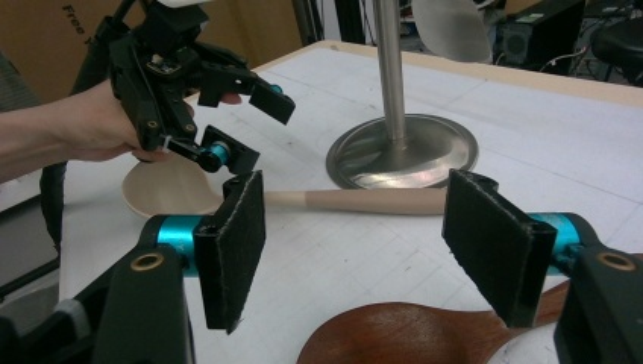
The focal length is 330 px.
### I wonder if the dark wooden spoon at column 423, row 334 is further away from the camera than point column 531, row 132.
No.

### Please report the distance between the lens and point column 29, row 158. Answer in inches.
10.5 in.

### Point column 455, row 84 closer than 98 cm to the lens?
Yes.

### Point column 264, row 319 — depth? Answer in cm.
21.9 cm.

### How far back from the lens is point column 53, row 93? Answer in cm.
157.6 cm.

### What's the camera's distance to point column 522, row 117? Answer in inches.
13.1 in.

